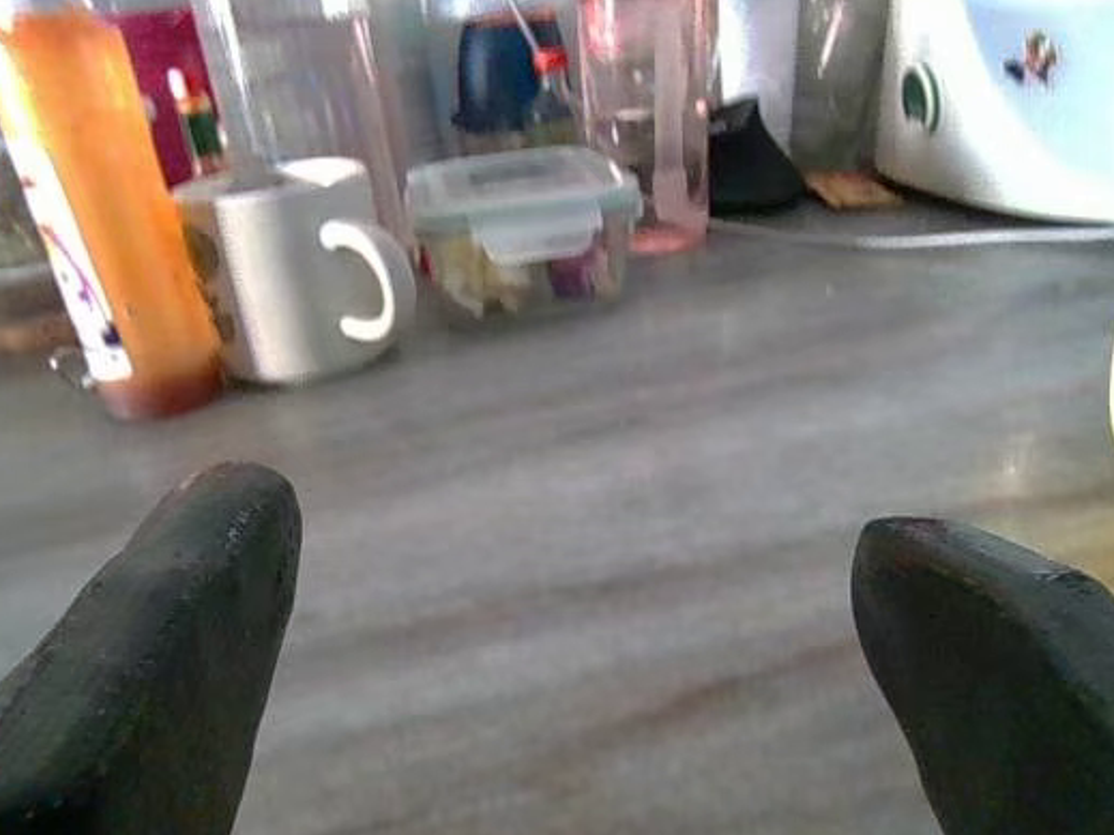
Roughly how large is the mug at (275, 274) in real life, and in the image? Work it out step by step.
Real size ≈ 8.4 cm
Edge pixels: (205, 293), (396, 242)
Size in the image = √((396 - 205)² + (293 - 242)²) = 198 px
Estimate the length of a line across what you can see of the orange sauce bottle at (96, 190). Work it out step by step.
Real size ≈ 5.0 cm
Edge pixels: (32, 215), (159, 168)
Size in the image = √((159 - 32)² + (215 - 168)²) = 135 px
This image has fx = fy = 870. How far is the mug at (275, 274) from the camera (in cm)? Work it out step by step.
Distance from the camera = focal length × real size / size in the image = 870 × 8.4 / 198 = 36.9 cm
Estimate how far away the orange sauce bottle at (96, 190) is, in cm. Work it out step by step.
Distance from the camera = focal length × real size / size in the image = 870 × 5.0 / 135 = 32.2 cm
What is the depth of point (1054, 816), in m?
0.066
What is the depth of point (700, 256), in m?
0.494
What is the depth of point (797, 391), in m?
0.324
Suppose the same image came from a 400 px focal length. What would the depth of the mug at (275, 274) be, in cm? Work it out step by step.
Distance from the camera = focal length × real size / size in the image = 400 × 8.4 / 198 = 17.0 cm
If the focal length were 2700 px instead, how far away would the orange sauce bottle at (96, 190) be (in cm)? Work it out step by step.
Distance from the camera = focal length × real size / size in the image = 2700 × 5.0 / 135 = 100.0 cm
